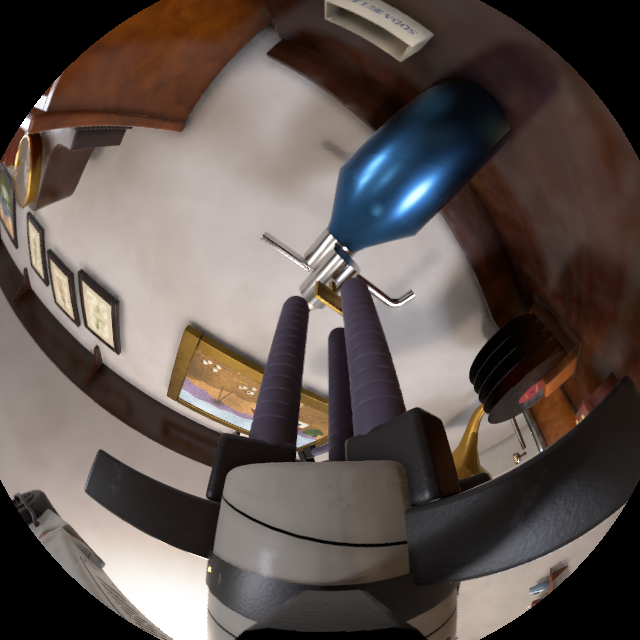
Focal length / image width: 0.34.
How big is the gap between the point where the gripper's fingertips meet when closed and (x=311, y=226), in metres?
0.270

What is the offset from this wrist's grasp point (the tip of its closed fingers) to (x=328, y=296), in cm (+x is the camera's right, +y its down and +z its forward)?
(-0.1, -0.7, -0.3)

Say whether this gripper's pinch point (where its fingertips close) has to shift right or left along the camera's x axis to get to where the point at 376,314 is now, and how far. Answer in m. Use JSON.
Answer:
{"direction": "right", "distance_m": 0.019}

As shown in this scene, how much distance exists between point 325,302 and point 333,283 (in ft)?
0.097

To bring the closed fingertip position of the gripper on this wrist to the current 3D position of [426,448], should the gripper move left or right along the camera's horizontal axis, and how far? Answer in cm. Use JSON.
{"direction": "right", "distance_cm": 1.6}

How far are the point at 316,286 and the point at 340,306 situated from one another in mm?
20

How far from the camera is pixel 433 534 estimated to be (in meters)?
0.019

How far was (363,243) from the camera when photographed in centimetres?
19.3

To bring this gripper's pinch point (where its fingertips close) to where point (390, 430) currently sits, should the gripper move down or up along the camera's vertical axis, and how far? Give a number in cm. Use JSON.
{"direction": "down", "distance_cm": 3.5}

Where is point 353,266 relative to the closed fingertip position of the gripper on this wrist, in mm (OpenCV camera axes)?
(19, -33, 21)

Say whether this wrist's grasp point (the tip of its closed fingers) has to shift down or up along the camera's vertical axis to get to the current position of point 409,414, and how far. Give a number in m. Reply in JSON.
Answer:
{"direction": "down", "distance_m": 0.031}

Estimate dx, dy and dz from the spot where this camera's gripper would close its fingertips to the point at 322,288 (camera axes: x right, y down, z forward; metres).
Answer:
(-0.005, -0.012, -0.001)

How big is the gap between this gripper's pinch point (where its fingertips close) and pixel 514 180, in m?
0.291

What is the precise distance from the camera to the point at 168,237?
36.0 cm

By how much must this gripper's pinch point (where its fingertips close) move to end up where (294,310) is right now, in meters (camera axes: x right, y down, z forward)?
(-0.020, 0.003, -0.025)

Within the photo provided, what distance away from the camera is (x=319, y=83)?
0.186 meters

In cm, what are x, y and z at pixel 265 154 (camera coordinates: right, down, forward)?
(-9.1, -27.7, 27.8)

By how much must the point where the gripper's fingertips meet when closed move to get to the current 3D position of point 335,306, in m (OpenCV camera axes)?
(0.003, 0.000, -0.005)

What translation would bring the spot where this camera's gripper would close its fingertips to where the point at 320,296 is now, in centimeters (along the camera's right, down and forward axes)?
(-0.6, -0.6, -0.9)

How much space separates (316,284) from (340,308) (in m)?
0.022
